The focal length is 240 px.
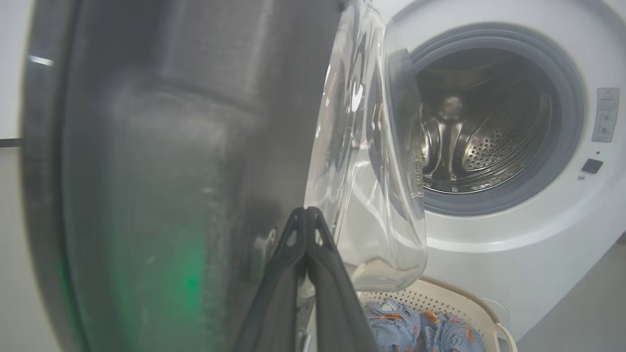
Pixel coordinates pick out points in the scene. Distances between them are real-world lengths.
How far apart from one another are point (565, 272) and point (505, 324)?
0.607ft

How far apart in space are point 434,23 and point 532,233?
16.34 inches

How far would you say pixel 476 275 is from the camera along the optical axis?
0.505 meters

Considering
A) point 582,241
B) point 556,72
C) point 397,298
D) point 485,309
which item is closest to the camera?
point 556,72

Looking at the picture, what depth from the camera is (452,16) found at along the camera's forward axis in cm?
36.4

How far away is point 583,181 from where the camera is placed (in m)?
0.378

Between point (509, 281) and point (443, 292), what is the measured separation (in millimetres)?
131

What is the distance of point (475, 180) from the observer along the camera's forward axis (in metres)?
0.472

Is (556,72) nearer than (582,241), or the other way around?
(556,72)

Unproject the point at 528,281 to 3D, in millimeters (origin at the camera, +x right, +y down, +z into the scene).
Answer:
(428, 218, 463)

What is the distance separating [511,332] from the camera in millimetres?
521

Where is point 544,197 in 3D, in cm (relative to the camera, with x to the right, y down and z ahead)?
(40.8, 4.7, 41.3)

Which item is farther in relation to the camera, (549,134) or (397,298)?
(397,298)

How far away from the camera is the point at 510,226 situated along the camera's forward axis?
0.451m

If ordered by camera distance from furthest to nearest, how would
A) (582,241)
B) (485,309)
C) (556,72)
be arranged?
(485,309) → (582,241) → (556,72)

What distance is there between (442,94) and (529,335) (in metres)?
0.562

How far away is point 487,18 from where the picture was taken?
0.343m

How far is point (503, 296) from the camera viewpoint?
498 millimetres

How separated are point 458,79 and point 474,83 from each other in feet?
0.087

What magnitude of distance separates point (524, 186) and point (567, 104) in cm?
14.7

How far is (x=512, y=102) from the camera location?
395mm

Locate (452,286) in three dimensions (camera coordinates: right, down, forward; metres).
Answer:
(0.315, 0.260, 0.537)
